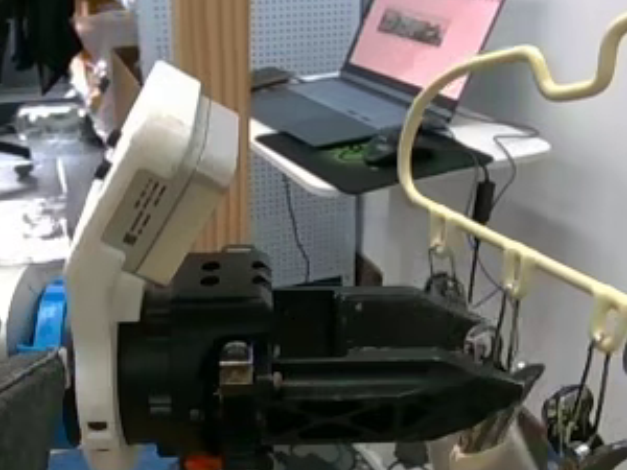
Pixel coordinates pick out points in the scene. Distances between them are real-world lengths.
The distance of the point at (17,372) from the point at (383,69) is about 138.6 cm.
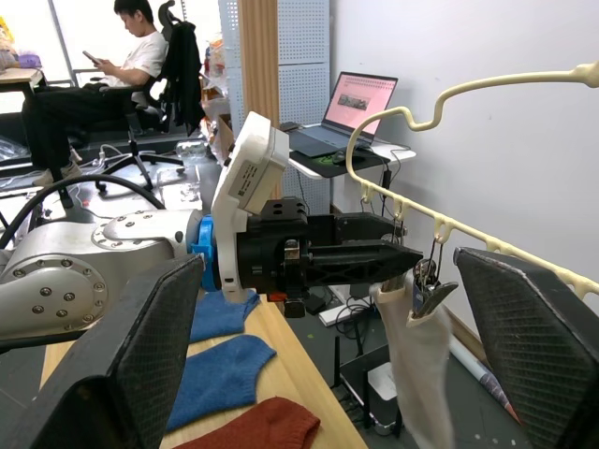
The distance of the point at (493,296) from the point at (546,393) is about 2.4 cm.
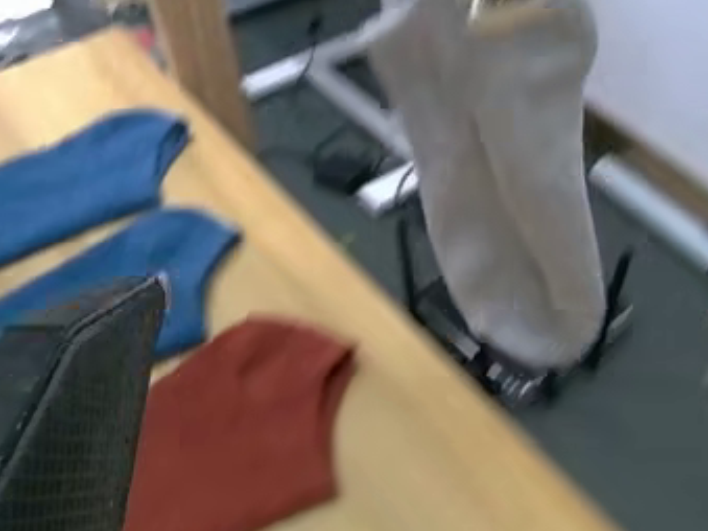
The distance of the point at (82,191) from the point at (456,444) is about 25.9 cm.
